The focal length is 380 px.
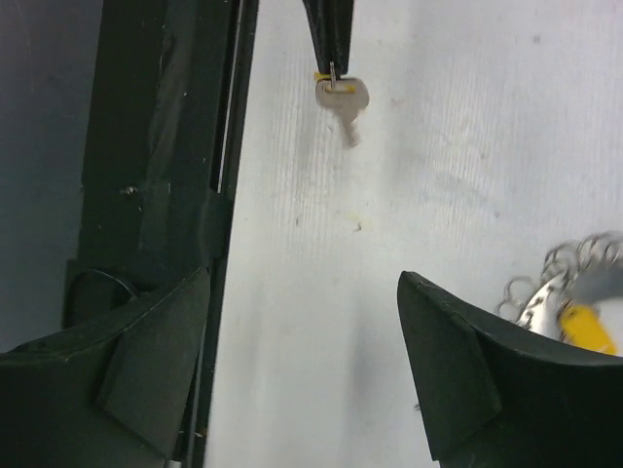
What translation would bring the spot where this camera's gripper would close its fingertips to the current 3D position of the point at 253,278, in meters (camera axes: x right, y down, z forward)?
(-0.043, 0.019, 0.170)

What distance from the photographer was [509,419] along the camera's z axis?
68 millimetres

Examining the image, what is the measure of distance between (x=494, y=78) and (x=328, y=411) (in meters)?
0.285

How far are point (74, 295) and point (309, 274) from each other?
223mm

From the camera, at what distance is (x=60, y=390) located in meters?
0.060

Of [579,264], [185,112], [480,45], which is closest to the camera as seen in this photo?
[579,264]

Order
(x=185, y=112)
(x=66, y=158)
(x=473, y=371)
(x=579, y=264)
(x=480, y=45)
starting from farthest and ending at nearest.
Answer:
(x=66, y=158), (x=185, y=112), (x=480, y=45), (x=579, y=264), (x=473, y=371)

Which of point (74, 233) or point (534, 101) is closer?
point (534, 101)

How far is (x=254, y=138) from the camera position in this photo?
0.325 m

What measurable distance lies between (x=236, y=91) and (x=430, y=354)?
0.953 feet

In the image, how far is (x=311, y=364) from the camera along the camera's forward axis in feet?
0.999

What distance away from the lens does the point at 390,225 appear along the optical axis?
0.296 m

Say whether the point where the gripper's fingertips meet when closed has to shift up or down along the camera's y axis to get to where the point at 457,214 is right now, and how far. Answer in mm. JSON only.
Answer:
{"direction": "up", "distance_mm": 33}

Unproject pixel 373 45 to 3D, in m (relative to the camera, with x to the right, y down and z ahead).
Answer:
(0.051, -0.150, 0.306)

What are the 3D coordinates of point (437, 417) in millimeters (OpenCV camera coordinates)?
(35, 50, 104)

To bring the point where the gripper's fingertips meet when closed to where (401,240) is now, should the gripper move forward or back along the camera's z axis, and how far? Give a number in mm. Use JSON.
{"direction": "forward", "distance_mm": 145}

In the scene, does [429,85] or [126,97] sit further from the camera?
[126,97]

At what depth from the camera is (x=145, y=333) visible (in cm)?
9.2

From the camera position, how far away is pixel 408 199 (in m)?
0.294

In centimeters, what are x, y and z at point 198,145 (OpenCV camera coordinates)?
(-9.8, -7.6, 33.6)

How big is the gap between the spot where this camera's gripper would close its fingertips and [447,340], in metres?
0.065

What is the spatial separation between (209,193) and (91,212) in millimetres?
119

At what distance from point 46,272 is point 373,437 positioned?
0.333 m

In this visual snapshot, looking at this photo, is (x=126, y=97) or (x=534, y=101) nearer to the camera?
(x=534, y=101)

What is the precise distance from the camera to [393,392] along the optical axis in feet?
0.950

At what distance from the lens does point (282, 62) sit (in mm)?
323

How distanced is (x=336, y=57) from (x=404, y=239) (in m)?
0.168
